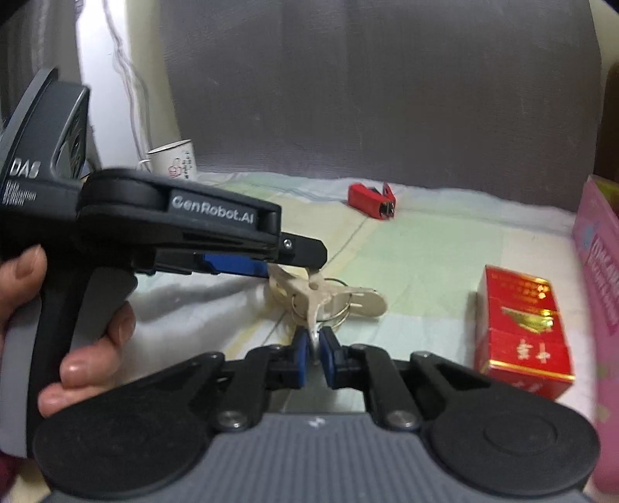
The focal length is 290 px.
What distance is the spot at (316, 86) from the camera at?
~13.8 in
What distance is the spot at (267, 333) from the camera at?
~6.5 in
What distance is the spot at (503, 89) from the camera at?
~9.6 in
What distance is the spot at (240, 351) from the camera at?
~6.1 in
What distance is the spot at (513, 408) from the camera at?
~2.1 in
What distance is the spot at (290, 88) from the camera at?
~14.5 in
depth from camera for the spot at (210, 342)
~6.3 in
